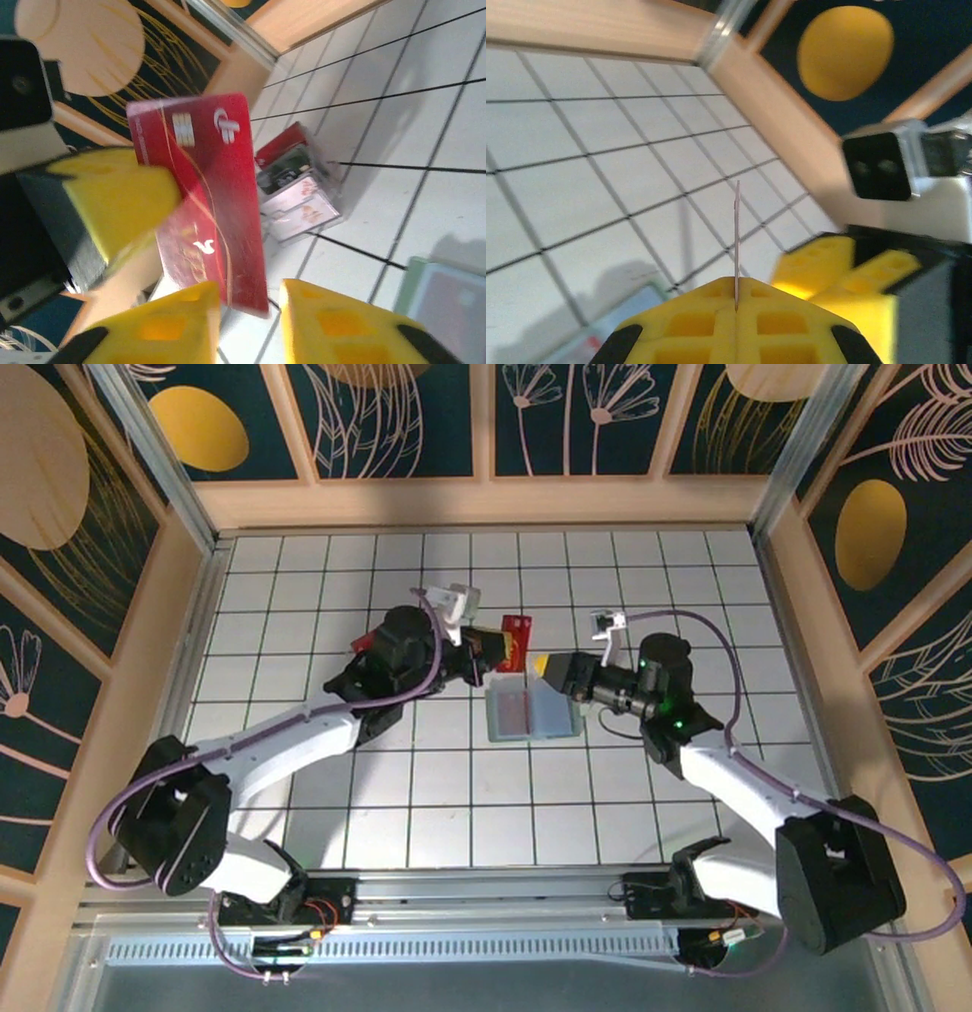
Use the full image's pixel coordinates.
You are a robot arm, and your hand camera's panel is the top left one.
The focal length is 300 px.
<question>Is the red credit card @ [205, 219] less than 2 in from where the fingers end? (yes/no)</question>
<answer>yes</answer>
